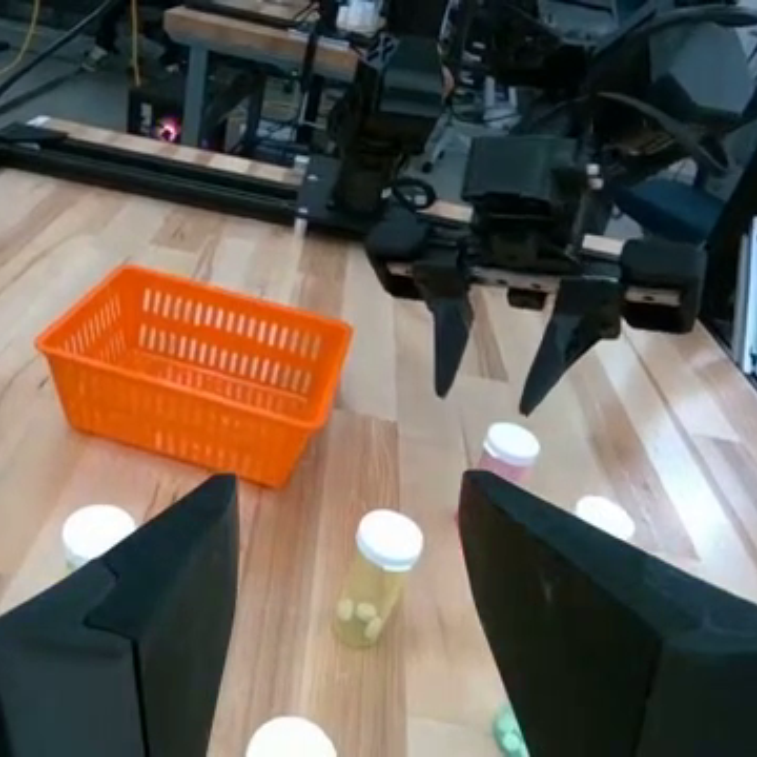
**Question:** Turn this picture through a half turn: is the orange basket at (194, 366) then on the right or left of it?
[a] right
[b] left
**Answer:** a

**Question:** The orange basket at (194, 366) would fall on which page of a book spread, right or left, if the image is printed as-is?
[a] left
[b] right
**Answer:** a

